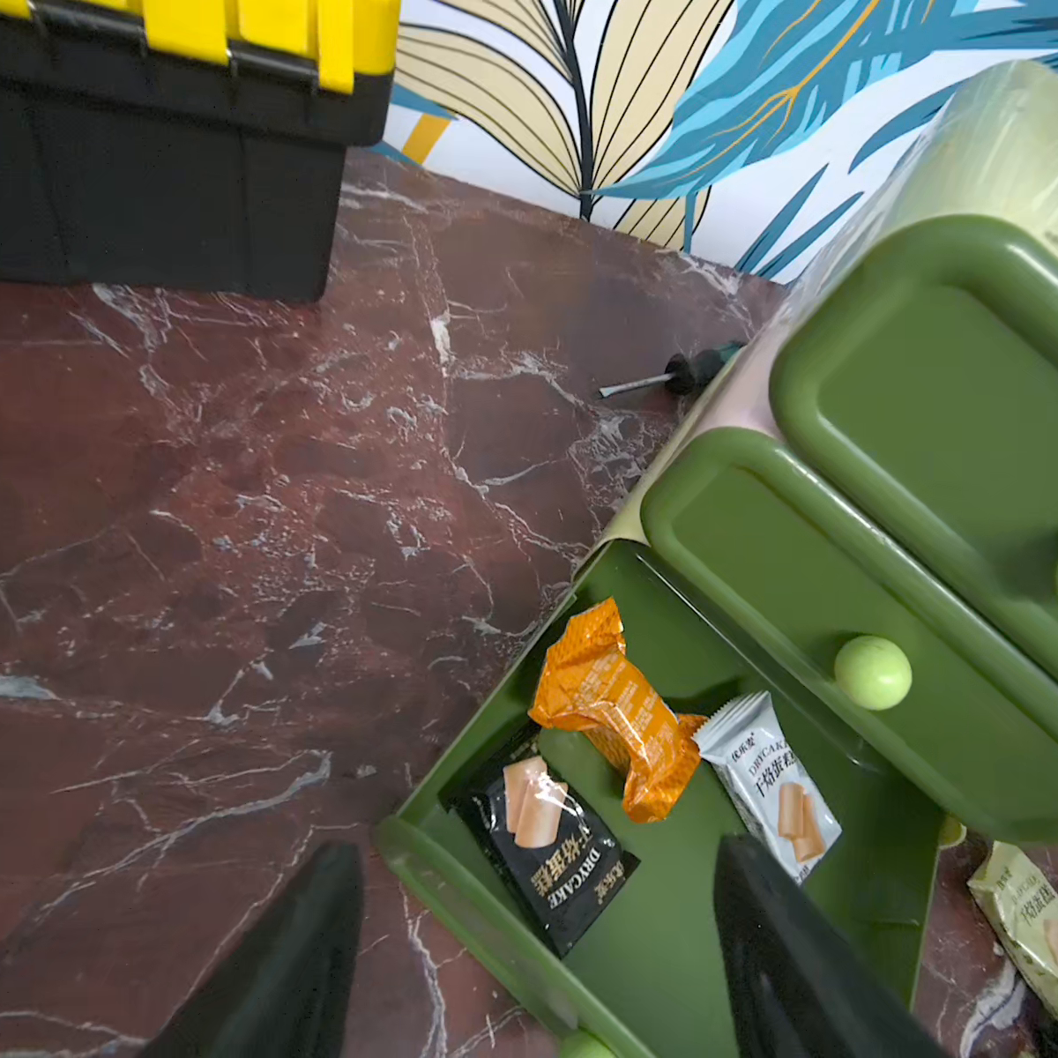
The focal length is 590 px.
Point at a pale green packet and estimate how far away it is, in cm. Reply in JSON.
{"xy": [1053, 953], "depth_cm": 30.8}
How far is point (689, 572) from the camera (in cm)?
24.3
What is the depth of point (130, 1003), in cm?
18.4
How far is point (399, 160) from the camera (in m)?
0.437
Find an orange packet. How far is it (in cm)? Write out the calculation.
Location: (594, 696)
Opposite edges: (556, 642), (689, 779)
Size in pixels = sqrt((689 - 556)^2 + (779 - 642)^2) = 191 px
Real size: about 8.4 cm
Distance from the camera = focal length * real size / size in pixels = 590 * 8.4 / 191 = 25.9 cm
